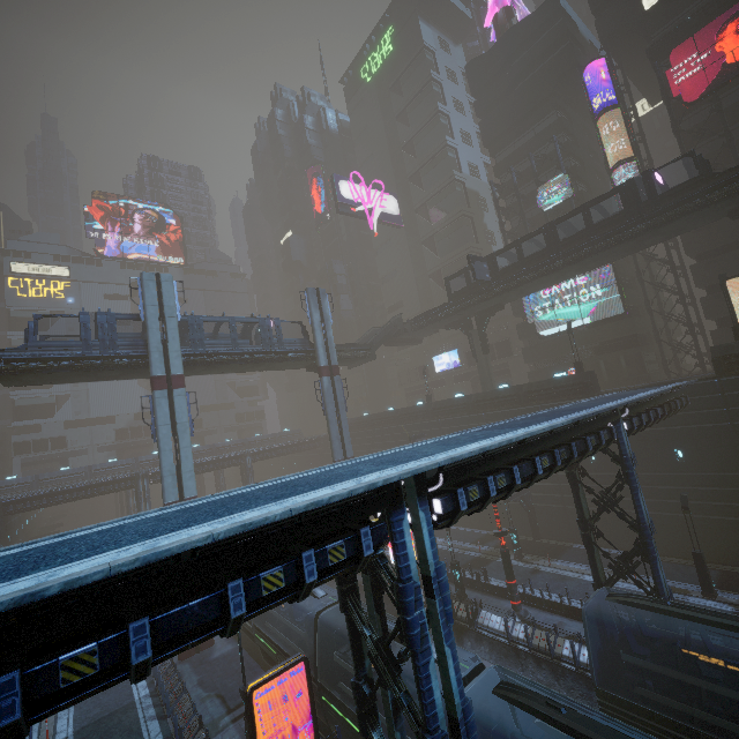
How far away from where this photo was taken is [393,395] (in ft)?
249

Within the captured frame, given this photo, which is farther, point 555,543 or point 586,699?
point 555,543

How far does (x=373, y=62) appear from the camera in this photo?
69.6 meters

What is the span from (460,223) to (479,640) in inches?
2097

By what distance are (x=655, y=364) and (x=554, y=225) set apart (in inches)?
730

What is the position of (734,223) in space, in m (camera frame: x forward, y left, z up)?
(30.38, -30.04, 12.01)

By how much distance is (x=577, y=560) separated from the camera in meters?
28.3

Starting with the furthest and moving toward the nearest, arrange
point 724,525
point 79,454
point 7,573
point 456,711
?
point 79,454 → point 724,525 → point 456,711 → point 7,573

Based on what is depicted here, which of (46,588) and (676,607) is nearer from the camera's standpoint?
(46,588)

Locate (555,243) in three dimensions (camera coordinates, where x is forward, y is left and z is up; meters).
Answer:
(31.73, -16.02, 10.86)

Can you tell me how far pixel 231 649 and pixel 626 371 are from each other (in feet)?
136

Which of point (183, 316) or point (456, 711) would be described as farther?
point (183, 316)

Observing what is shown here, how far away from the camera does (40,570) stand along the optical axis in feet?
16.9

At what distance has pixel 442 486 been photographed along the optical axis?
30.5 feet

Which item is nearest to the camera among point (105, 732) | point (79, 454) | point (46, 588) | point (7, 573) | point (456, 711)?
point (46, 588)

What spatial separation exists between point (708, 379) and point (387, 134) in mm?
64915

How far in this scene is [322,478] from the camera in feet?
30.7

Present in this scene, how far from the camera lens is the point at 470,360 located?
2242 inches

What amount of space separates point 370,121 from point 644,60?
45819mm

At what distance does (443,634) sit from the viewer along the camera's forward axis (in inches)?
330

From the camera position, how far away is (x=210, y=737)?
17531mm

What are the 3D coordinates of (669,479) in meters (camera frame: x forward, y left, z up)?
(26.08, -21.15, -7.78)

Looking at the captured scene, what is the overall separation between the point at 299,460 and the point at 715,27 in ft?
240
